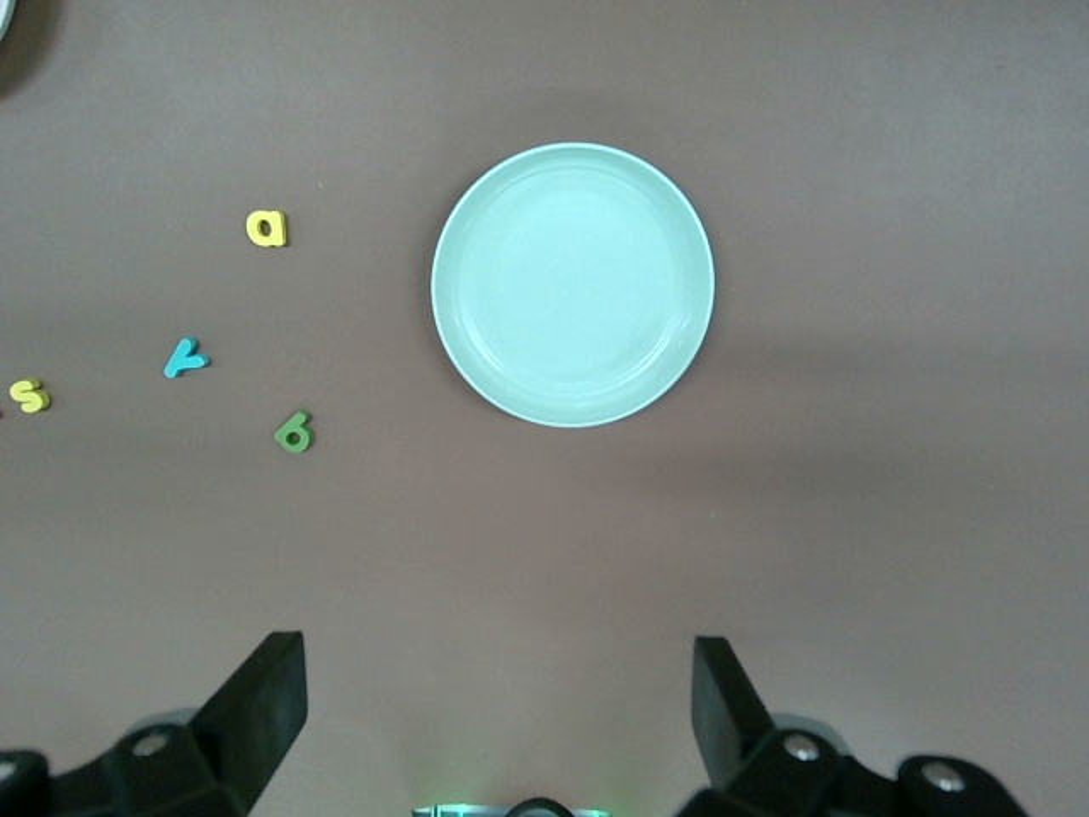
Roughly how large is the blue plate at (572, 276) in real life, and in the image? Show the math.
Real size ≈ 19.8 cm
Edge pixels: (573, 143), (573, 426)
Size in the image = 426 − 143 = 283 px
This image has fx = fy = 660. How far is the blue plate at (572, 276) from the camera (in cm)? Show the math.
Distance = focal length × real size ÷ size in the image = 660 × 19.8 ÷ 283 = 46.2 cm
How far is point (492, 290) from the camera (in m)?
0.479
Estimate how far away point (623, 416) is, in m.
0.491
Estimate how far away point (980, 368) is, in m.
0.504
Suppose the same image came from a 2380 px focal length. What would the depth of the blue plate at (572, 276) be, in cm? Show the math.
Distance = focal length × real size ÷ size in the image = 2380 × 19.8 ÷ 283 = 166.5 cm
